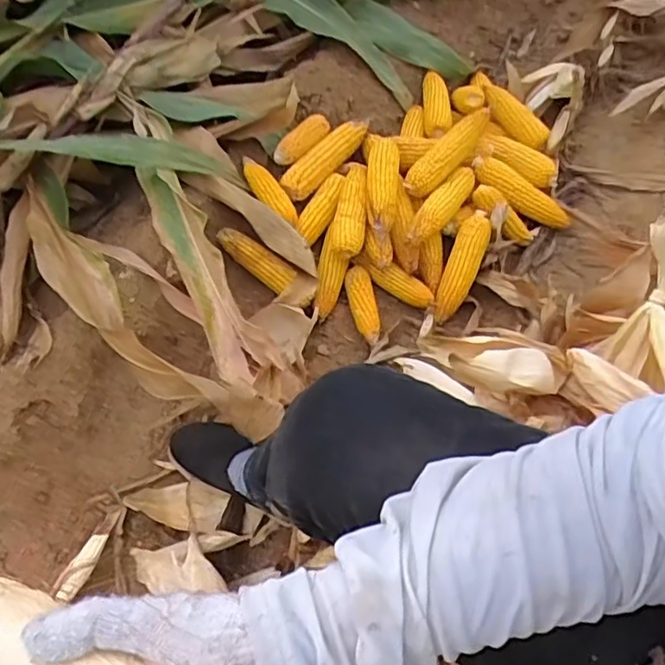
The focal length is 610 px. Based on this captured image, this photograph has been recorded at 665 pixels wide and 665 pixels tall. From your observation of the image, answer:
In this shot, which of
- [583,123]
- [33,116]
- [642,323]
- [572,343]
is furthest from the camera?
[583,123]

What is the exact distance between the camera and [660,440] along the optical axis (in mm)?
314

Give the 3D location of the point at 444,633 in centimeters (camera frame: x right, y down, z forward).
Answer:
(6.1, 16.4, 33.0)

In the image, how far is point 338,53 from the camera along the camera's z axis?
117.6cm

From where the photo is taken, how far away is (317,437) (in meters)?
0.413

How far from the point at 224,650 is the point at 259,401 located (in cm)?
41.6

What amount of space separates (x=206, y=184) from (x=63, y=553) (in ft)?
1.975

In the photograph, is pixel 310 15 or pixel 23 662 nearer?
pixel 23 662

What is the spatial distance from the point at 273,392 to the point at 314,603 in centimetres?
51.6

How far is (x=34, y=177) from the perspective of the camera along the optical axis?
1008 millimetres

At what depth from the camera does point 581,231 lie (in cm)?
112.7

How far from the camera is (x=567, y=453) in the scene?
1.148ft

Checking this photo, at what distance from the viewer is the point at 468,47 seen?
1.301 meters

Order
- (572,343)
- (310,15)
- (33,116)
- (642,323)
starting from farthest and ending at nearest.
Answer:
(310,15) > (33,116) > (572,343) > (642,323)

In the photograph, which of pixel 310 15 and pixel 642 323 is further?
pixel 310 15

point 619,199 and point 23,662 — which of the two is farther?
point 619,199

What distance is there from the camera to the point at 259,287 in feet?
3.381

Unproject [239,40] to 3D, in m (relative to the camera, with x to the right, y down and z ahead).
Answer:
(-0.183, -0.575, 1.190)

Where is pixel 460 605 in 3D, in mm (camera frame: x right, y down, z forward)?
(69, 148, 328)

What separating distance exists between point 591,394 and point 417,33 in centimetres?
89.3

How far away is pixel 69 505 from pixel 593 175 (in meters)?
1.109

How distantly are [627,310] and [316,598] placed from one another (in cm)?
56.5

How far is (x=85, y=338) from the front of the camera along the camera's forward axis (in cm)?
92.0
